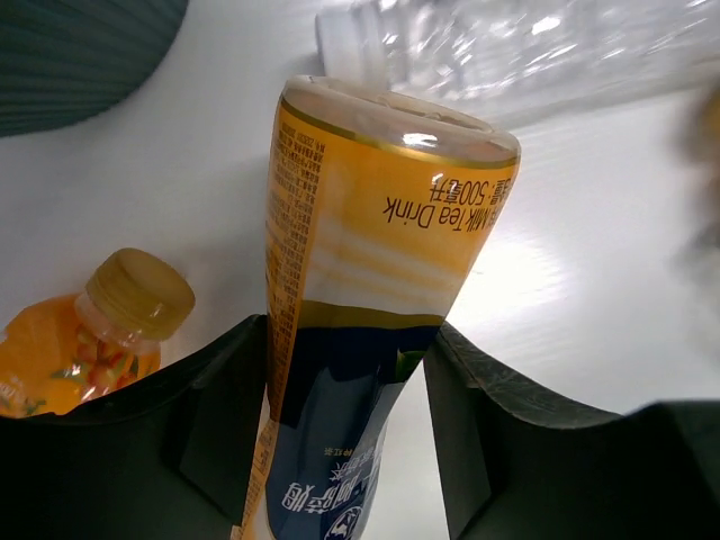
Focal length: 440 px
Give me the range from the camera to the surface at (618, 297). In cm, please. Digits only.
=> 23.8
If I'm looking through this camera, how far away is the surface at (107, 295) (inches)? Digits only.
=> 6.7
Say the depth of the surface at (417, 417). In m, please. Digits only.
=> 0.249
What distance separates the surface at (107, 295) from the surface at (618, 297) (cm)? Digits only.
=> 24.8
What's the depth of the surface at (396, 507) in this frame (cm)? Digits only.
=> 26.8
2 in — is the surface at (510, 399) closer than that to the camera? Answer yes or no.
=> No.
